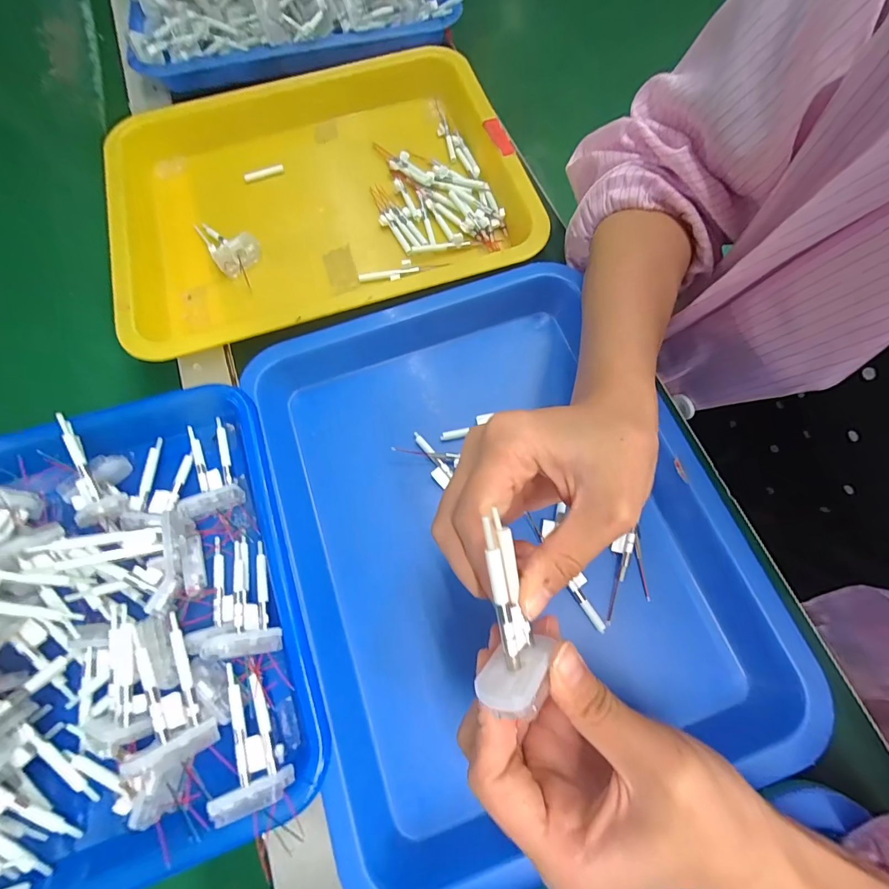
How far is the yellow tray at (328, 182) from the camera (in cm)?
36.5
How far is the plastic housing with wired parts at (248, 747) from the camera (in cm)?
21.2
